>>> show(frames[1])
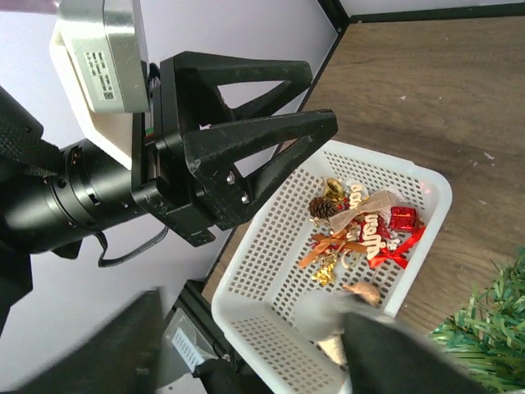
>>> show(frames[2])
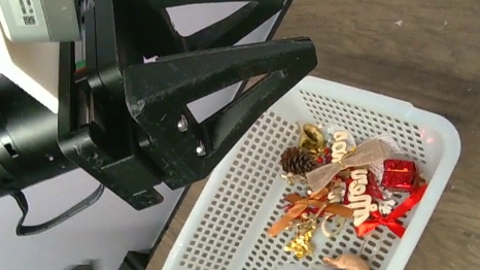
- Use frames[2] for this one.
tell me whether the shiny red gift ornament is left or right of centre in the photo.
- right
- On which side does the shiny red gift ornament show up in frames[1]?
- right
